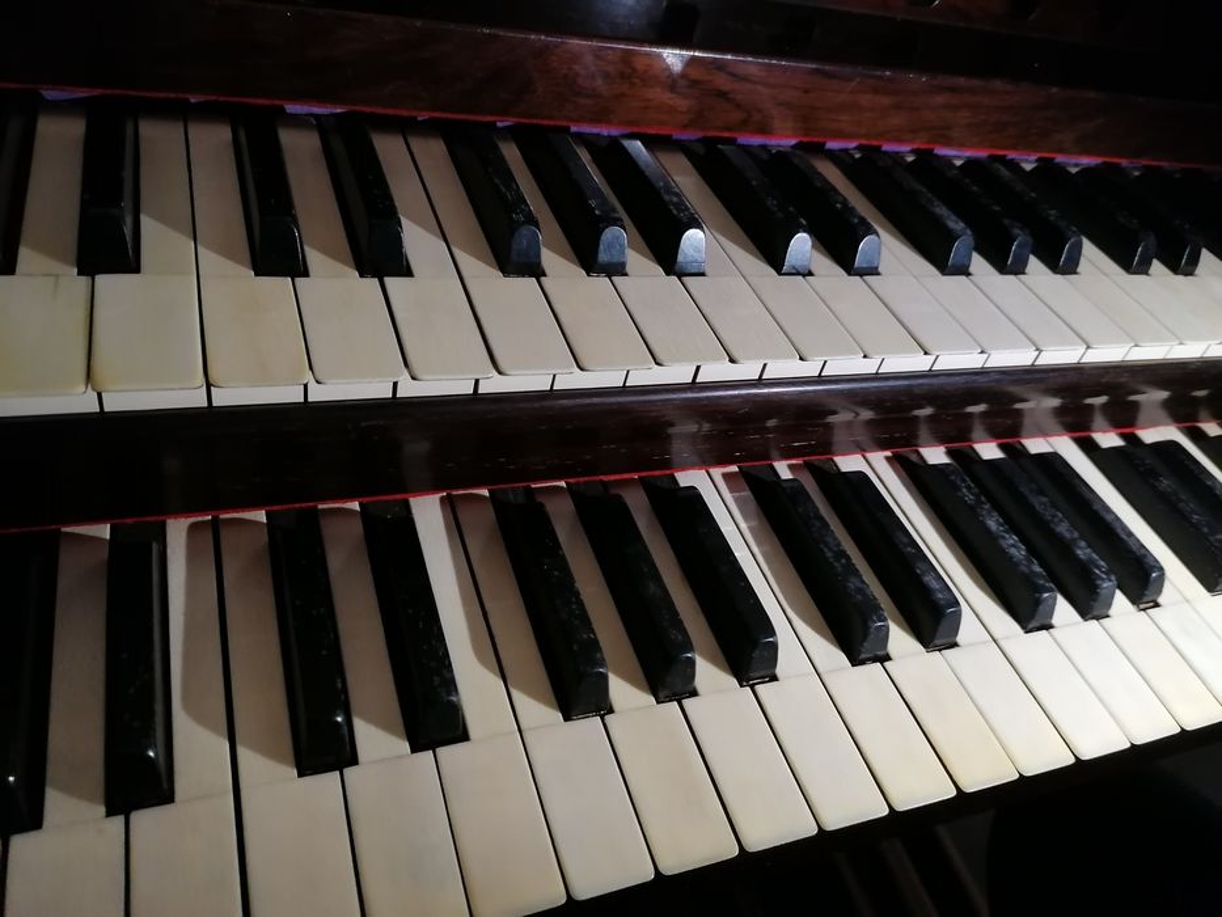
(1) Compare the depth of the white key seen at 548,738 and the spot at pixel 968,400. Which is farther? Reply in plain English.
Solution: Between the white key seen at 548,738 and the spot at pixel 968,400, the more distant from the lens is the spot at pixel 968,400.
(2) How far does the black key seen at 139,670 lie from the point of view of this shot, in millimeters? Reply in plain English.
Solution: The black key seen at 139,670 is at a depth of 350 millimeters.
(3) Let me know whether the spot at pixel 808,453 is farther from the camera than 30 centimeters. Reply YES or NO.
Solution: YES
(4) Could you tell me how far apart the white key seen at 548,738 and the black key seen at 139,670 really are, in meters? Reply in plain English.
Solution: The estimated distance from the black key seen at 139,670 to the white key seen at 548,738 is 0.105 meters.
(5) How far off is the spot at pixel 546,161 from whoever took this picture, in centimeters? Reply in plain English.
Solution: The estimated depth of the spot at pixel 546,161 from the camera is 44.0 centimeters.
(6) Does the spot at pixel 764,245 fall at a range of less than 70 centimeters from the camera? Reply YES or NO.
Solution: YES
